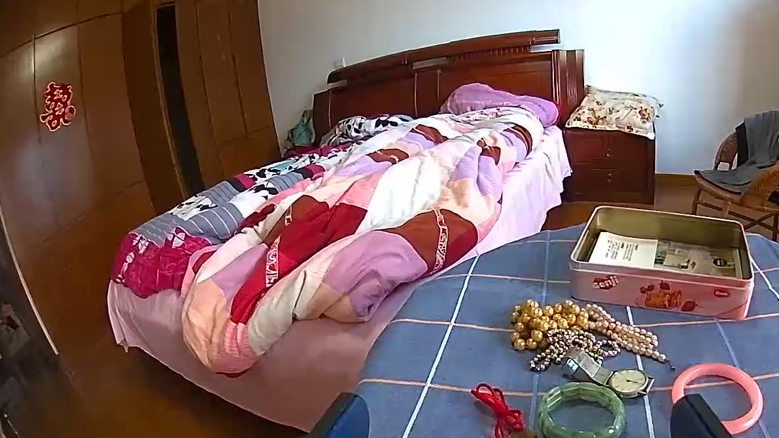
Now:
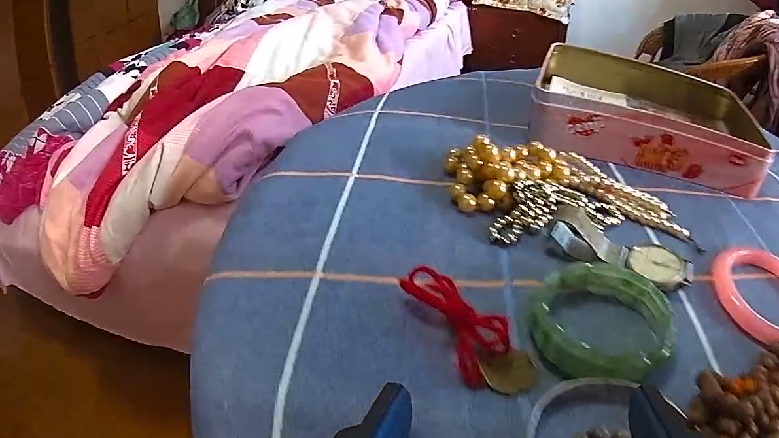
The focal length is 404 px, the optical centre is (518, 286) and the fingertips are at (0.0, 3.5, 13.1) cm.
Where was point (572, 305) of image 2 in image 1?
[570, 406]
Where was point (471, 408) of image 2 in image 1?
out of view
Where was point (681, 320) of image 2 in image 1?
[638, 415]
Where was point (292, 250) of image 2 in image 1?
[412, 370]
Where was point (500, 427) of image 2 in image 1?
out of view
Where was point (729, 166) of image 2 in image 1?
[716, 298]
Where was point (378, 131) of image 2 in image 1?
[469, 292]
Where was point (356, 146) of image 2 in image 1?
[454, 303]
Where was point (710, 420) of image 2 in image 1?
out of view
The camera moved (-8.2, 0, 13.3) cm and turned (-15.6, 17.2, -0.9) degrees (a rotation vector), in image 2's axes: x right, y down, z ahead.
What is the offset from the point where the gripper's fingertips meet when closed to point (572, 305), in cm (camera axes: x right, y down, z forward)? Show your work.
Match in image 1: (570, 406)
Lens distortion: small
Without the rotation = (570, 406) rotated by (15.6, -17.2, 0.9) degrees = (446, 292)
Shift in x = 446 − 572 = -126 px
Pixels from centre = 446 − 518 = -72 px
Depth = (focal length × move right − pixels from centre × move ahead) / shift = (404 × (-8.2) − (-72) × 13.3) / (-126) = (-3312.8 − (-957.6)) / (-126) = -2355.2 / (-126) = 18.7 cm
Right of the camera = (x − centre x) × depth / focal length = (572 − 518) × 18.7 / 404 = 2.5 cm
Down from the camera = (y − centre y) × depth / focal length = (305 − 286) × 18.7 / 404 = 0.9 cm
From the fingertips = (right, down, depth) − fingertips = (2.5, 0.9, 18.7) − (0.0, 3.5, 13.1) = (2.5, -2.6, 5.6) cm
Would closing now pinch that exact spot? no
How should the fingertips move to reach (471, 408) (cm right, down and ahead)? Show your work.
Match in image 1: out of view, so can't triangulate
Depth ≈ 14.2 cm
Right of the camera ≈ -1.7 cm
Down from the camera ≈ 4.5 cm
From the fingertips = (right, down, depth) − fingertips = (-1.7, 4.5, 14.2) − (0.0, 3.5, 13.1) = (-1.7, 1.0, 1.1) cm
Would closing now pinch that exact spot? maybe
